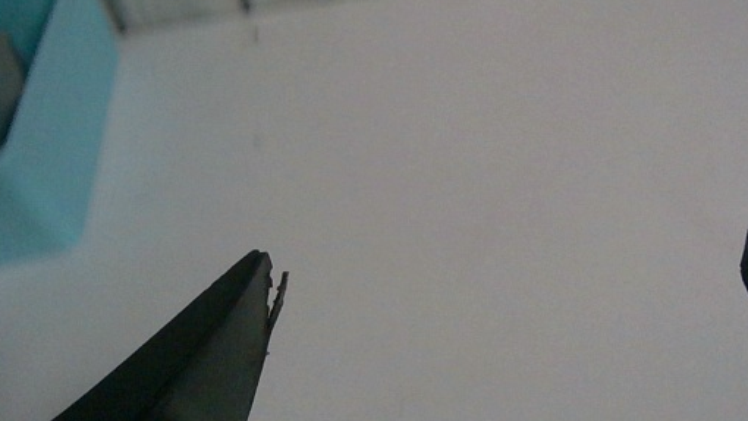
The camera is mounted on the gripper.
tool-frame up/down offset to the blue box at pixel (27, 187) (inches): down: 5.2
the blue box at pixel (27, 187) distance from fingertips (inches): 13.6
